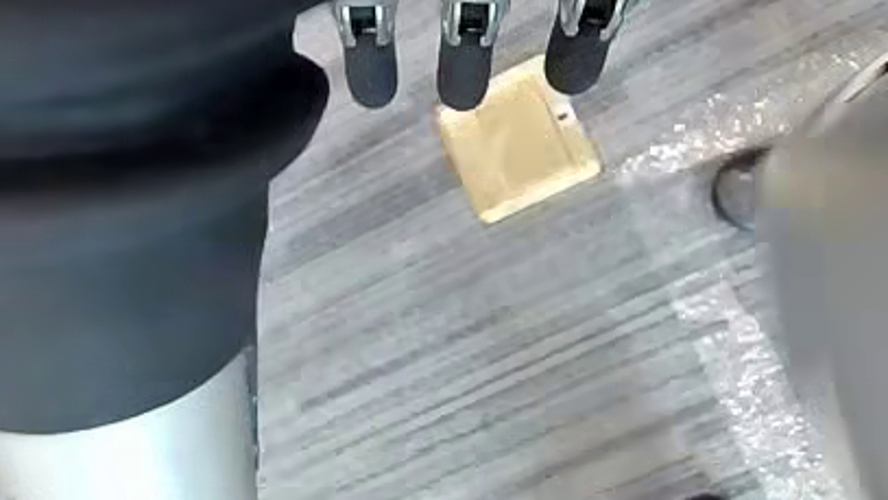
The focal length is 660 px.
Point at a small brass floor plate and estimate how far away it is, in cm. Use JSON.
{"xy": [522, 149], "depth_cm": 57.5}
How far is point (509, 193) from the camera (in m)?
0.58
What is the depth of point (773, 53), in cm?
53.4
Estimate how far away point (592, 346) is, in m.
0.56
